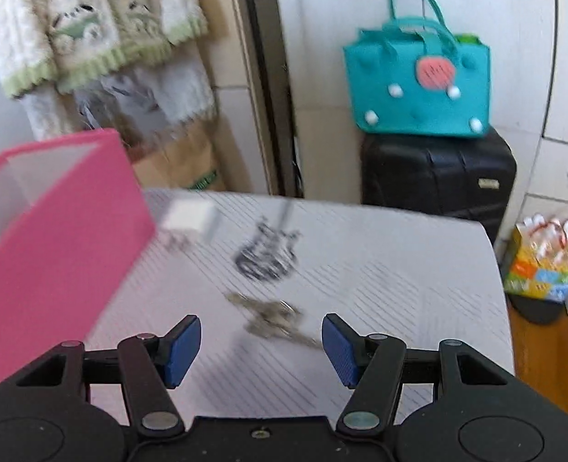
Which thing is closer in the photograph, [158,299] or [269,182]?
[158,299]

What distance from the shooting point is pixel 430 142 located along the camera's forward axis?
26.22 inches

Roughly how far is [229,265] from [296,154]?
0.787 m

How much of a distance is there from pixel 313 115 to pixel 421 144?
34.7 cm

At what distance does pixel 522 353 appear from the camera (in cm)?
78.5

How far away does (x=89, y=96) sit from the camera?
43.73 inches

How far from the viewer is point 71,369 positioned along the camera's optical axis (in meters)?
0.066

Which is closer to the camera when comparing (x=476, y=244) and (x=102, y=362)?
(x=102, y=362)

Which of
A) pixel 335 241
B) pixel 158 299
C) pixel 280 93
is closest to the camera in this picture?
pixel 158 299

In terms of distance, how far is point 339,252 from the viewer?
0.898ft

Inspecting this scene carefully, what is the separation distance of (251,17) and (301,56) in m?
0.255

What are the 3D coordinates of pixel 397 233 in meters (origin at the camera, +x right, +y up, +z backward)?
(0.098, -0.002, -0.283)

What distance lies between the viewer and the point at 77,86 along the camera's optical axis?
2.108 feet

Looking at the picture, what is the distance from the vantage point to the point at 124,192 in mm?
267

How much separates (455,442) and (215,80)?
1163 mm

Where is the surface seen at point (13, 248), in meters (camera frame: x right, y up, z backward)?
(-0.164, -0.009, -0.160)

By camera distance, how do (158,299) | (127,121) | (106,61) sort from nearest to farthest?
(158,299), (106,61), (127,121)

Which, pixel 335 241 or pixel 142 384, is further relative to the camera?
pixel 335 241

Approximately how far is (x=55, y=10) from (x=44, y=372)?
0.831 meters

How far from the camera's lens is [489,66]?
527mm

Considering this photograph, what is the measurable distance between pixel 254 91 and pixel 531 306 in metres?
1.149

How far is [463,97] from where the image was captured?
0.590m

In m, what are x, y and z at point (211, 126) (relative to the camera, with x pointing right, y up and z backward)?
(-0.243, 0.361, -1.111)
